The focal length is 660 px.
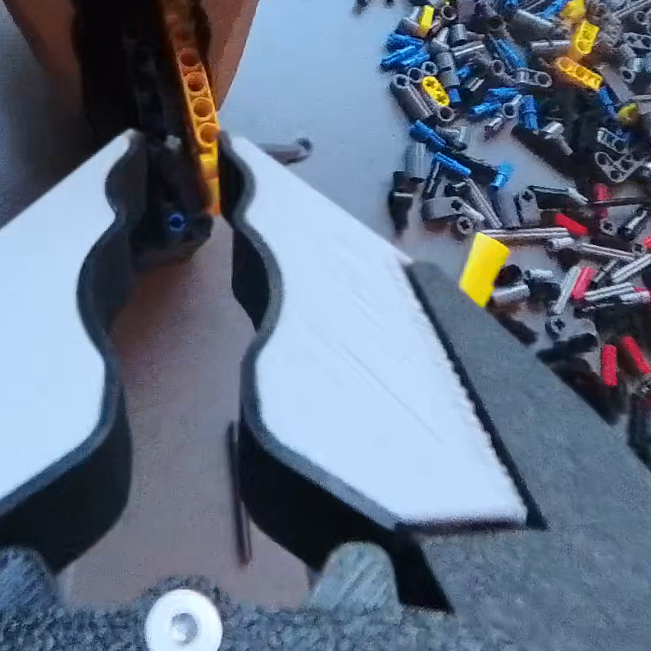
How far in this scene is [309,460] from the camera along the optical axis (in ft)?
0.24

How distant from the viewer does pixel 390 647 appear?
58 millimetres

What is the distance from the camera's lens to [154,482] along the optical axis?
0.759ft

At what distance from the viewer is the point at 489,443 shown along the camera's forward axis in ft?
0.26

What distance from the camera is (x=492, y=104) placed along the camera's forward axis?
297 mm

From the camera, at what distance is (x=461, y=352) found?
90mm

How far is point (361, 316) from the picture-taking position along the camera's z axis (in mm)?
92
